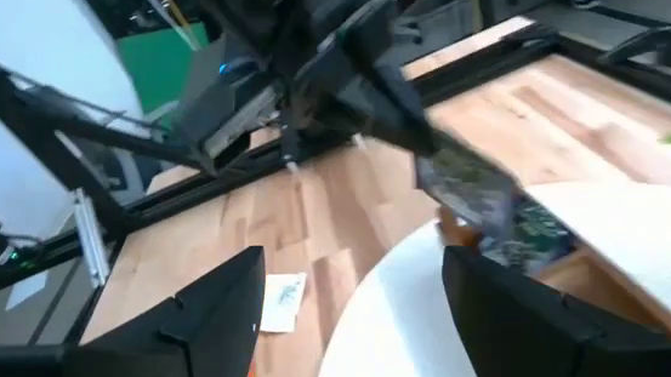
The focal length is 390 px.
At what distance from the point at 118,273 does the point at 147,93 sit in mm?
2768

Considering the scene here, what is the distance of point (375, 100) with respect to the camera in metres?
0.200

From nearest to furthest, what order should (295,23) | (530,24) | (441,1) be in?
(295,23), (530,24), (441,1)

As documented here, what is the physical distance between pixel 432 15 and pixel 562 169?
9.655ft

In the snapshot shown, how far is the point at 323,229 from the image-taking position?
1.526ft

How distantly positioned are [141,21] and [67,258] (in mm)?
3062

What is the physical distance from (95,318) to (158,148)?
244 mm

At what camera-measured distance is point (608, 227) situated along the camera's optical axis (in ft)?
1.078

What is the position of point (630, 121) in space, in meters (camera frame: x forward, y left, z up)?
(0.414, -0.305, 0.069)

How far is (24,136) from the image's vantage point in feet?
1.704

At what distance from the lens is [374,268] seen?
389 millimetres

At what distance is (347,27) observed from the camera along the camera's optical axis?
198 millimetres

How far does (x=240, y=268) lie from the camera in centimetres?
8.9

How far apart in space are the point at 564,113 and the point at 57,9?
3.242 metres

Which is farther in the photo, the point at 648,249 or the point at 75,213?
the point at 75,213

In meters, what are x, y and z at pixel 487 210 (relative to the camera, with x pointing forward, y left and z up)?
(0.209, -0.079, -0.011)

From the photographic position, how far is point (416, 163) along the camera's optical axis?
0.764 ft

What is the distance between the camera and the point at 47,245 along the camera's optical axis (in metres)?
0.679

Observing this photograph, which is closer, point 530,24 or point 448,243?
point 448,243

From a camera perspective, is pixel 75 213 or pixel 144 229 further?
pixel 144 229

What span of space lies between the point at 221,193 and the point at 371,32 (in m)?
0.476

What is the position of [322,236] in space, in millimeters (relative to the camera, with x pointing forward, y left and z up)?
(455, 15, -56)

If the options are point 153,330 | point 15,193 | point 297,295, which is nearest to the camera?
point 153,330
